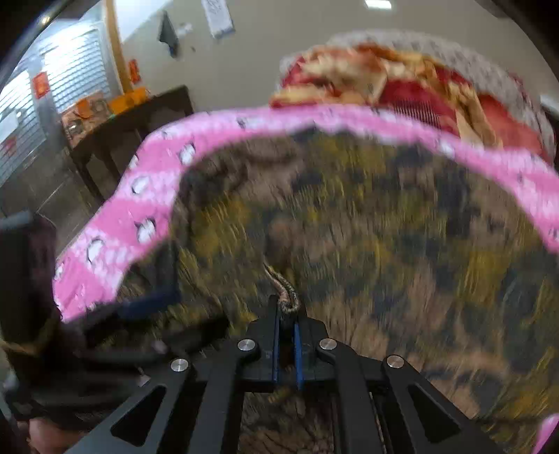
Prompt: Measure how far the spot at pixel column 176, row 180 and the garment at column 367, row 244 are from each other. Measure in mm.
Response: approx. 263 mm

